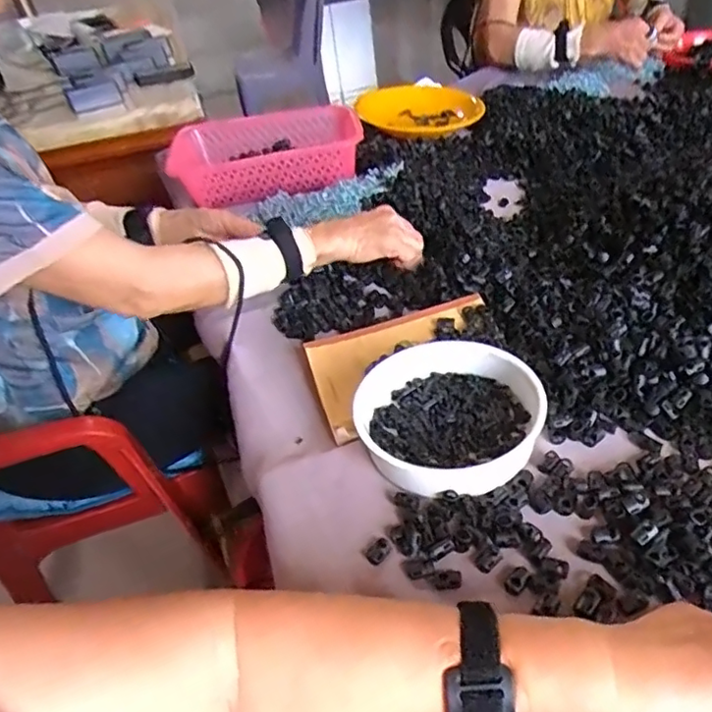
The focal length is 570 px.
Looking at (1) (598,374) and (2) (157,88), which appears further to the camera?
(2) (157,88)

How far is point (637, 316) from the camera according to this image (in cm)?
55.7

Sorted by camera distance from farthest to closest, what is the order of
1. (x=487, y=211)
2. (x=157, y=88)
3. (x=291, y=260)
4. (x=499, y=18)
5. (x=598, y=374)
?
(x=157, y=88)
(x=499, y=18)
(x=487, y=211)
(x=291, y=260)
(x=598, y=374)

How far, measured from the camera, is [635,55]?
1094 mm

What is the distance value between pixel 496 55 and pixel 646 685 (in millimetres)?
1316

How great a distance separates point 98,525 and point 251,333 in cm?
34.9

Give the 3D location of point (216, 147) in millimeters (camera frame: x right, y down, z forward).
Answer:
(-236, -359, 1053)

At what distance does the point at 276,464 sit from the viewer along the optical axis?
53.2cm

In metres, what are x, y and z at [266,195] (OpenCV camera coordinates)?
(-0.138, -0.254, 0.957)

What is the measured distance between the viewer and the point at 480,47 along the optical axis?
50.30 inches

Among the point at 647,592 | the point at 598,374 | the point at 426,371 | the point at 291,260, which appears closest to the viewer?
the point at 647,592

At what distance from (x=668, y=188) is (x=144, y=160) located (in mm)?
1367

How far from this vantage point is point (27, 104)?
5.788ft

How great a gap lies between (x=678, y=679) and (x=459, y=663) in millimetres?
115

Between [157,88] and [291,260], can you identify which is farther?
[157,88]

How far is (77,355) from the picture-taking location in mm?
707

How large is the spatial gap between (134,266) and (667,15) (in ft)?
3.75

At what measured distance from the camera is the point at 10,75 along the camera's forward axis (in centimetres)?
197.4

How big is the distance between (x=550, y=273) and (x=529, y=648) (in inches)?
18.50

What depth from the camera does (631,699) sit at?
0.913 feet

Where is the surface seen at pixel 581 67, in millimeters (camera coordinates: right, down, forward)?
(476, -601, 1193)

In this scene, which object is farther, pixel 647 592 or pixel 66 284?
pixel 66 284

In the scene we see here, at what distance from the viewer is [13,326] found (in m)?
0.65
